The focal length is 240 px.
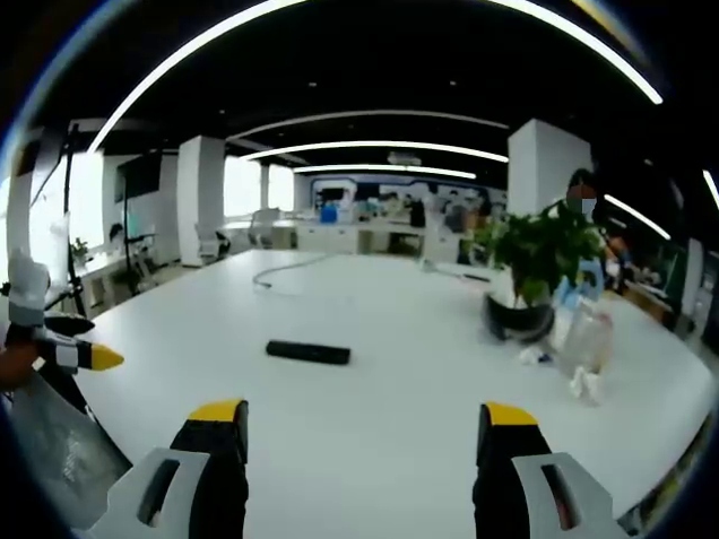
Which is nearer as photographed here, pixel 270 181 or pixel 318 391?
pixel 318 391

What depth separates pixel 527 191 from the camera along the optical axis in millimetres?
2486

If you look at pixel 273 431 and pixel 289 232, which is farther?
pixel 289 232

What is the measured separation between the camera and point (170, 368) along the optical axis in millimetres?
293

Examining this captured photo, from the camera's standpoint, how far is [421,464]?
0.185 metres

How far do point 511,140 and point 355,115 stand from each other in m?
2.625

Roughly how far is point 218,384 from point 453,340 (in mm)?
436

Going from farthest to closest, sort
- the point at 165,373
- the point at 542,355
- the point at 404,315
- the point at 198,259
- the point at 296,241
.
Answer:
the point at 198,259 > the point at 296,241 > the point at 404,315 > the point at 542,355 > the point at 165,373

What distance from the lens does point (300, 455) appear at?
19.4 centimetres

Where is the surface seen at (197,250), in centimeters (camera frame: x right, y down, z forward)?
(-291.3, -41.0, 359.0)

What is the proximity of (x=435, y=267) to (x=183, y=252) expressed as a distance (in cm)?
454.1

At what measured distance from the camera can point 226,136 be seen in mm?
3717

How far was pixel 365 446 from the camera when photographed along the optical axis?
0.699 feet

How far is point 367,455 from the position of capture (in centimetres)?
20.1

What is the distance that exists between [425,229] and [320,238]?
138.6 centimetres

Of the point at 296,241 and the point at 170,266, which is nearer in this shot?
the point at 296,241

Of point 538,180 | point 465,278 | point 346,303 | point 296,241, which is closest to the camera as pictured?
point 346,303

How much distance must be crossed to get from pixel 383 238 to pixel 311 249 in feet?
6.437

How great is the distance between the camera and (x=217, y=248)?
2.997 metres

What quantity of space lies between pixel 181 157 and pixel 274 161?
285.2 centimetres

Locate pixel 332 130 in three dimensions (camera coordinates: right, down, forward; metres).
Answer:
(-0.548, -2.906, 4.349)

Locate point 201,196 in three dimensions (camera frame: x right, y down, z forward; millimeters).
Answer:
(-2822, -1391, 3491)

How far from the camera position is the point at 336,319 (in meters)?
0.525
